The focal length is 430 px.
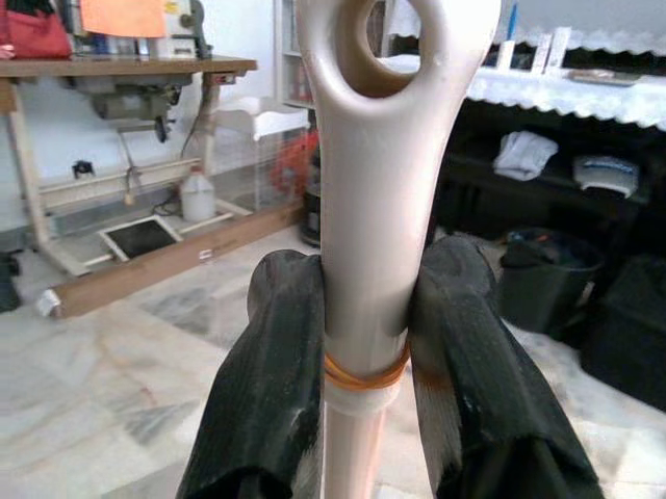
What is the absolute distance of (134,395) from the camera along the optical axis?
1031 mm

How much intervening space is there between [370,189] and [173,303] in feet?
4.59

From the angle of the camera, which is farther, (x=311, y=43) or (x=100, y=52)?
(x=100, y=52)

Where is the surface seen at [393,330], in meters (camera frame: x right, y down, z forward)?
(0.013, 0.018, 0.094)

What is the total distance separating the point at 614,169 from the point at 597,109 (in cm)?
19.3

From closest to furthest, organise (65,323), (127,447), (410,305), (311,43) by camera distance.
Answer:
1. (311,43)
2. (410,305)
3. (127,447)
4. (65,323)

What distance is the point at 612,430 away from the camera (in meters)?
1.03

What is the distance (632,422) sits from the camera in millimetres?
1053

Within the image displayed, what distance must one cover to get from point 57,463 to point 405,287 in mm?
1082

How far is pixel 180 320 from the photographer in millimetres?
1287

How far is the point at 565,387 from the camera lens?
1.14m

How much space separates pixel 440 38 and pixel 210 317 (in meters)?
1.33

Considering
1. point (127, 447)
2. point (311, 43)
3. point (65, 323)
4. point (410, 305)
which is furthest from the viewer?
point (65, 323)

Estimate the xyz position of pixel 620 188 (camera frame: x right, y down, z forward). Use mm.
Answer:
(843, -182, 1254)

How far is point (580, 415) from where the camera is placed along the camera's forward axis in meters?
1.06

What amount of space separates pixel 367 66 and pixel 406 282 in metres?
0.04

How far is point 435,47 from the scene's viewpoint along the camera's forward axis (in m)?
0.06

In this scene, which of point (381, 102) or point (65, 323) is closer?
point (381, 102)

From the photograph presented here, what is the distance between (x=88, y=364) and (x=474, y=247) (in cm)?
124.9

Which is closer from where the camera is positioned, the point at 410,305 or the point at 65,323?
the point at 410,305

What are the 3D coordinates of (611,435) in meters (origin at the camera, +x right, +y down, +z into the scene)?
(0.660, 0.446, 1.017)

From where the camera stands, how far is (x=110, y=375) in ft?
3.54

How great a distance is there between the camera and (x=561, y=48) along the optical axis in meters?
1.41
